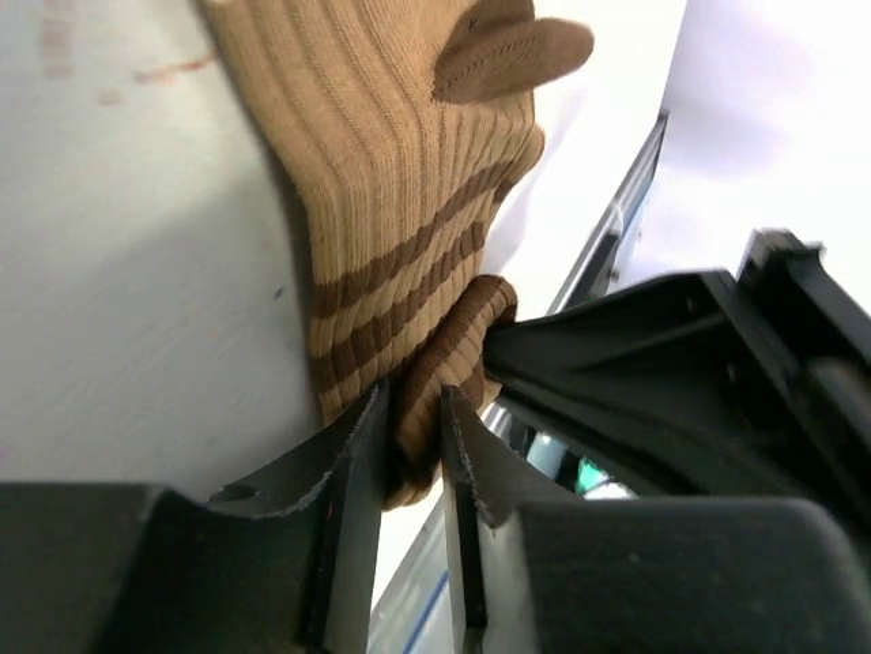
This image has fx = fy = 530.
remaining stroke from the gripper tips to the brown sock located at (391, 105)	1.0 centimeters.
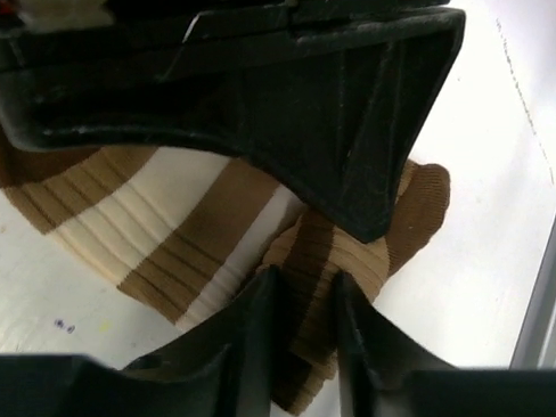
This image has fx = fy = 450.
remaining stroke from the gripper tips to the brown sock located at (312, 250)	0.7 centimeters.
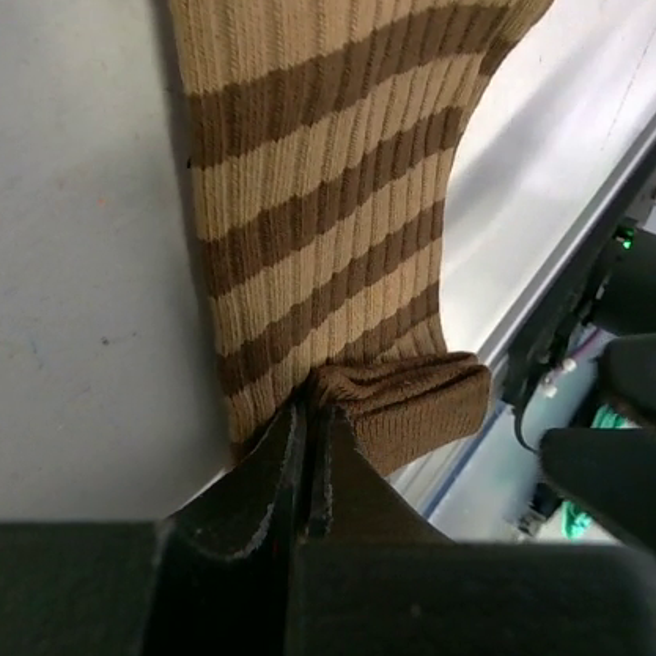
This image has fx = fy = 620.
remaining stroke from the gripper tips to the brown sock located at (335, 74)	1.8 centimeters.
